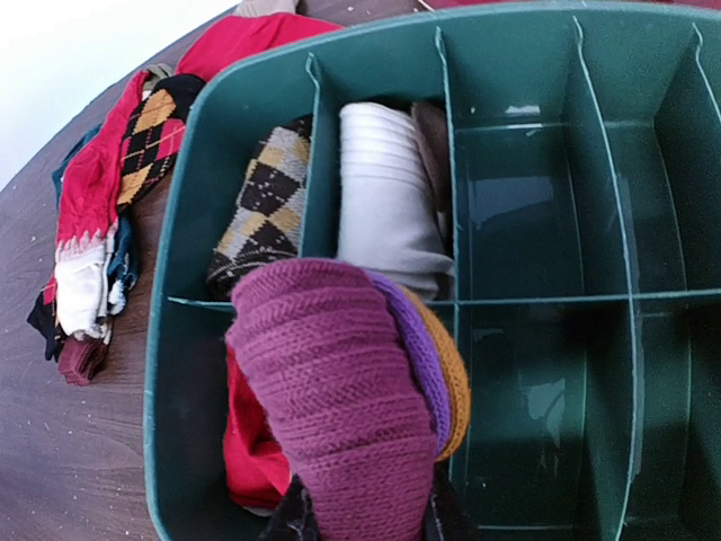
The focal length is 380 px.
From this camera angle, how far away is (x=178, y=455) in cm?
14.3

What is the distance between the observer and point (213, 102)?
176 mm

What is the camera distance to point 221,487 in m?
0.160

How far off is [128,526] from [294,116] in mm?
341

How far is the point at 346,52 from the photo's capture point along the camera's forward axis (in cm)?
15.7

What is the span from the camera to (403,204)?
0.163 m

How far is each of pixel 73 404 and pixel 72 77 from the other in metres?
0.403

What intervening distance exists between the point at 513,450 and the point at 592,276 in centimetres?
9.1

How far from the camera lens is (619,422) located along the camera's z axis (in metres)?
0.112

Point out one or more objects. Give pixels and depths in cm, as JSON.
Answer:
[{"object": "rolled sock", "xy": [338, 383], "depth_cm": 6.7}, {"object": "tray", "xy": [631, 169], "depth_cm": 17.1}]

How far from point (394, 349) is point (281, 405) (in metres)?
0.025

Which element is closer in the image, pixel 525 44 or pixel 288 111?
pixel 525 44

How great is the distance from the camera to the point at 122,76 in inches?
15.16

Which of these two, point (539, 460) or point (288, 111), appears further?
point (288, 111)

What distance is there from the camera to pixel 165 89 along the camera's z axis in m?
0.281

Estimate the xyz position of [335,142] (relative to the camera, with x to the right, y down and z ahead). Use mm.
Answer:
(-14, -58, 172)

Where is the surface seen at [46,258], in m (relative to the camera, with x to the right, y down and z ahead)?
(-0.379, -0.011, 0.347)
